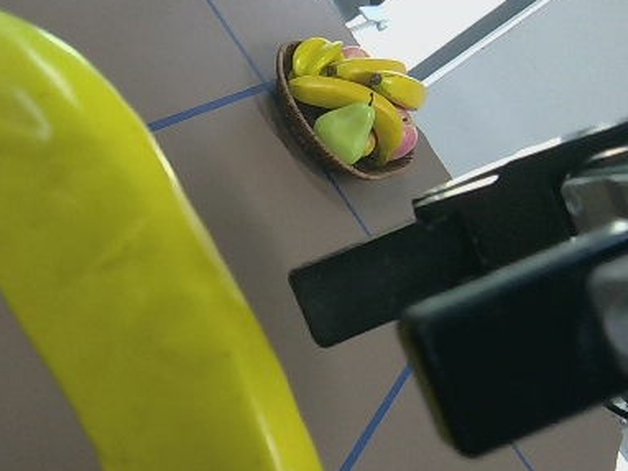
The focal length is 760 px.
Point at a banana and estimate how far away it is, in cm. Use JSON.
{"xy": [102, 260], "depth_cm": 13.6}
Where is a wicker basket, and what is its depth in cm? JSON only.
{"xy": [300, 115], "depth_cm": 98.4}
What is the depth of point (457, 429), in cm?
15.9
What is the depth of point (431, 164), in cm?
132.8
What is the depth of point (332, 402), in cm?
79.8
